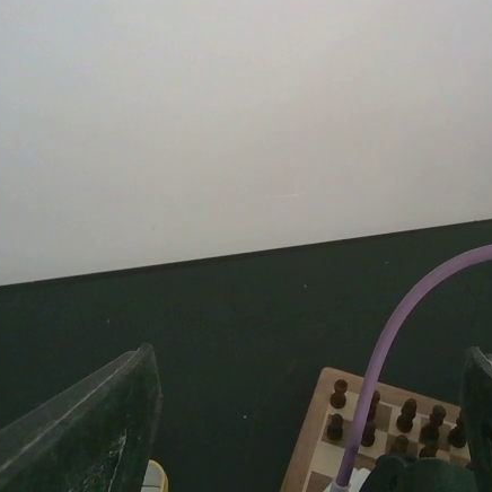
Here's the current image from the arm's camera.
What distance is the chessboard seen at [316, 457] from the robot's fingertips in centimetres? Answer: The chessboard is 36.6 cm away.
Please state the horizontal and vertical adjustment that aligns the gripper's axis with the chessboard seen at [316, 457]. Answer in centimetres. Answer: The gripper should go 0.2 cm to the right and 30.4 cm down.
